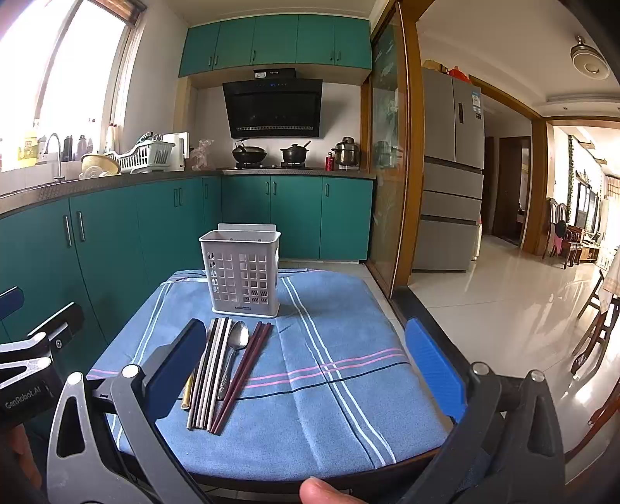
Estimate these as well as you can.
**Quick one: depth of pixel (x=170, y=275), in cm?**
112.0 cm

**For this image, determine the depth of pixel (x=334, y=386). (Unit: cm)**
28.8 cm

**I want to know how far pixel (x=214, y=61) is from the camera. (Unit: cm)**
152.3 cm

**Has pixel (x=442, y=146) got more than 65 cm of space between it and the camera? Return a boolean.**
True

